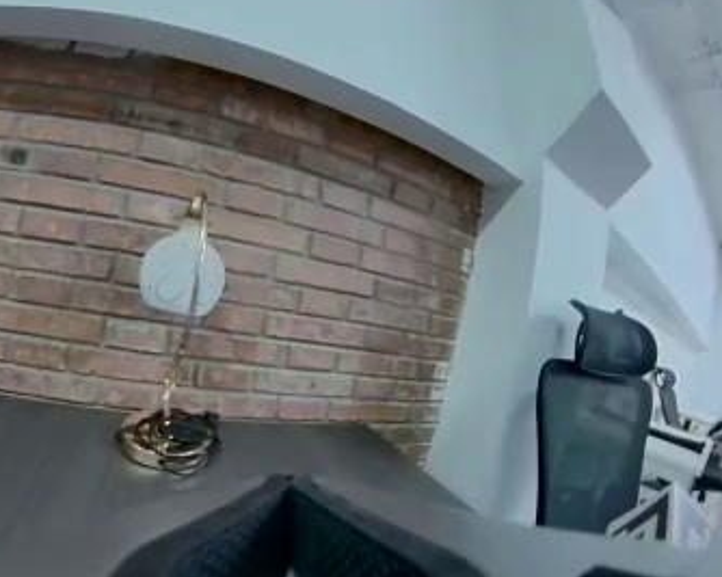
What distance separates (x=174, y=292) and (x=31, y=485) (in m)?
0.311

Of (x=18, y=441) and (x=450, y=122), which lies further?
(x=450, y=122)

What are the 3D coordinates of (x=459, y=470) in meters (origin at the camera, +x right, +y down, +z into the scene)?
(0.272, 0.466, 0.784)

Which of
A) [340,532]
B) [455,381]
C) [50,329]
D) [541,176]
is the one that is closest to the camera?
[340,532]

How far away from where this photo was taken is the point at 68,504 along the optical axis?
0.219 metres

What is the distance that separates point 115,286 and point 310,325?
38.7 cm

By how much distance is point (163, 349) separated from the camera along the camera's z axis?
514mm

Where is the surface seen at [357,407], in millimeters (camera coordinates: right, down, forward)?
(-2, 280, 742)

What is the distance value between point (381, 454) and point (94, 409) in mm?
554

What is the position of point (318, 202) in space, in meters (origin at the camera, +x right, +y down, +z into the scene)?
(-0.084, -0.181, 0.667)

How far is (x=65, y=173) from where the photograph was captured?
0.412 meters

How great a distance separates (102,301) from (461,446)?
0.887 metres

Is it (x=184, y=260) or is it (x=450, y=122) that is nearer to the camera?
(x=184, y=260)

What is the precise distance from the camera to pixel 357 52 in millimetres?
544

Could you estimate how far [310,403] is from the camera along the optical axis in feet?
2.216

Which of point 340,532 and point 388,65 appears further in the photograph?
point 388,65

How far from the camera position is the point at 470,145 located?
0.696 metres

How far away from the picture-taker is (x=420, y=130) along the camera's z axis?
669mm

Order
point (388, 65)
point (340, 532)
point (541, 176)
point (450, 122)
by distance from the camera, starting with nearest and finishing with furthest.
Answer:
point (340, 532) < point (388, 65) < point (450, 122) < point (541, 176)

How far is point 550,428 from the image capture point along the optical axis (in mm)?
614

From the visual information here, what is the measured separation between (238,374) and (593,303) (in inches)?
39.10

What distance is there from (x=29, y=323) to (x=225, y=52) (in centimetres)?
58.2

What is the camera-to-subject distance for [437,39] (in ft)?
2.126
